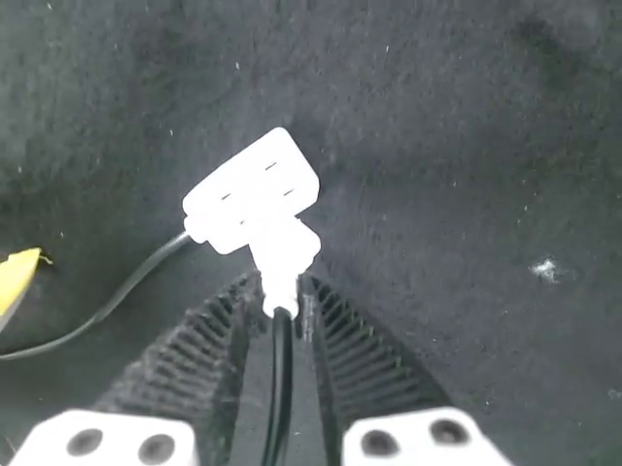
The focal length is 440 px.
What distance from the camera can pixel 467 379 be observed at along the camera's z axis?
8.37 inches

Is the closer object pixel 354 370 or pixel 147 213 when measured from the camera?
pixel 354 370

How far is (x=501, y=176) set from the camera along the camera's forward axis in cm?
18.0

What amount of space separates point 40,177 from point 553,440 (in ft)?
0.894

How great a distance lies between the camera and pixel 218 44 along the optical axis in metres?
0.169

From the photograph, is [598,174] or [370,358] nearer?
[370,358]

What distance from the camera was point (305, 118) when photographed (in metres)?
0.177

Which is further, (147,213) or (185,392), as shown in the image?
(147,213)

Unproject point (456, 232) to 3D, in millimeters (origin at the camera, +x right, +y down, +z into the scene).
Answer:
(64, 2, 189)

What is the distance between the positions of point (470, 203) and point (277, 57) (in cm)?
9.8

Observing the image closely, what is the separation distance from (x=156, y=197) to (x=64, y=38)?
0.229ft

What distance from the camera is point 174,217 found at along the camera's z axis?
0.194m

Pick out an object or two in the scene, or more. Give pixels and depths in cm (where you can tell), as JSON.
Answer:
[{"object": "white plug", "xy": [284, 254]}, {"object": "white socket block", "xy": [251, 192], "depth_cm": 16.8}]

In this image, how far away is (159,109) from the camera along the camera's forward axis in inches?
7.02

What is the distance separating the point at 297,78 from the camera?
6.76 inches

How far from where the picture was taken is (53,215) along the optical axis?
0.645 ft

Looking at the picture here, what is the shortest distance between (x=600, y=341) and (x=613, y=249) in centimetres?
4.5

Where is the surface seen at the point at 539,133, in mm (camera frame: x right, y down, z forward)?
(91, -37, 173)
